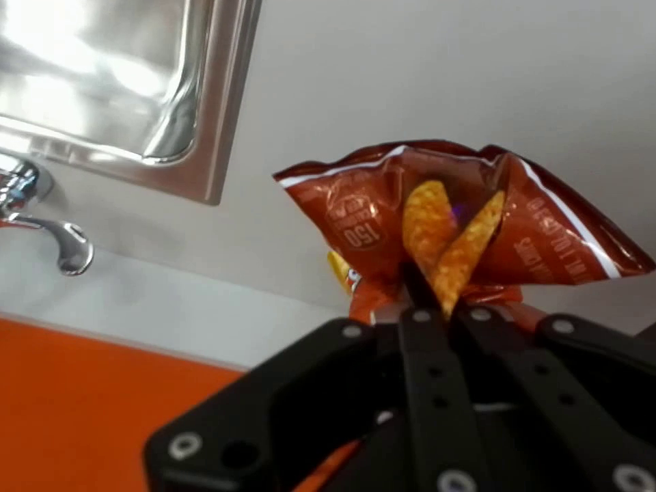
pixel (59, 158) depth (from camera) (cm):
48.1
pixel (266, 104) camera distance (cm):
41.6
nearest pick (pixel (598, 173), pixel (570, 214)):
pixel (570, 214)
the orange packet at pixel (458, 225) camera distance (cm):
14.6
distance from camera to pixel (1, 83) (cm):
46.2
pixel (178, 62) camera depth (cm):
44.6
